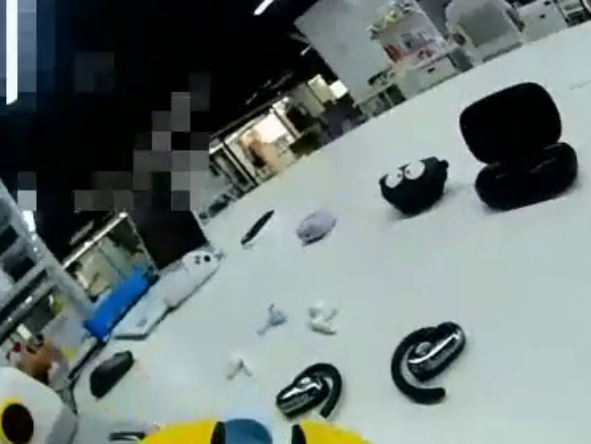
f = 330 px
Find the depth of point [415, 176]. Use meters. 0.30 m
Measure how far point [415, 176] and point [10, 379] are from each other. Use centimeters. 34 cm
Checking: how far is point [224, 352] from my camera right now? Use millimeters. 303 mm
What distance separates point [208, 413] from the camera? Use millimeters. 223 mm
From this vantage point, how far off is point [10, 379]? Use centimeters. 11 cm
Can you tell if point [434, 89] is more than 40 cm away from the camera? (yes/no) yes
